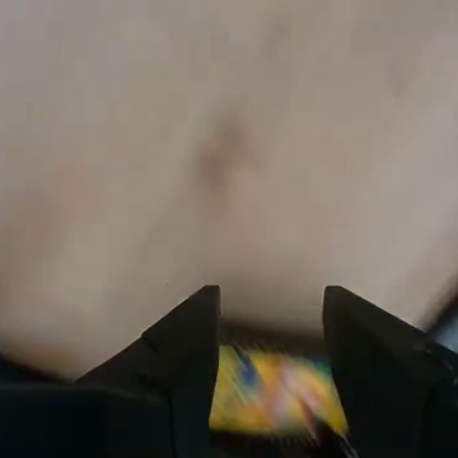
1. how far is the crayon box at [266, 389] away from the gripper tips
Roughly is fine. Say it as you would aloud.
Twenty-four centimetres.
